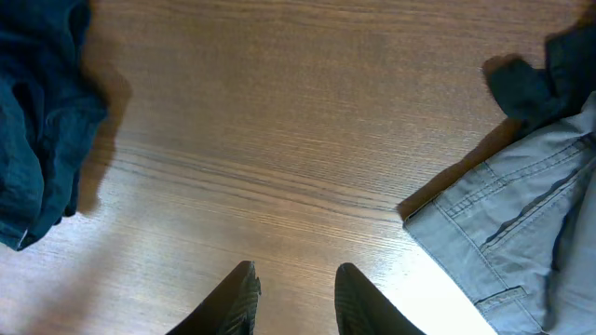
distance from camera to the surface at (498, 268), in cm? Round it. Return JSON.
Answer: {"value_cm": 27}
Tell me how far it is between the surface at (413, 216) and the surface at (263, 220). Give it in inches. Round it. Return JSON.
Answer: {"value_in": 6}
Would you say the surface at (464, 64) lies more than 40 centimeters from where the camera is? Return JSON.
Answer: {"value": false}
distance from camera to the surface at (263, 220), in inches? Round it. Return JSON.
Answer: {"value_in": 13}
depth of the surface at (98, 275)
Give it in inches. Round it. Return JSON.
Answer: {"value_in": 15}
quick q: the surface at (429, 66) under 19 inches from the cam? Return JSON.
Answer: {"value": true}
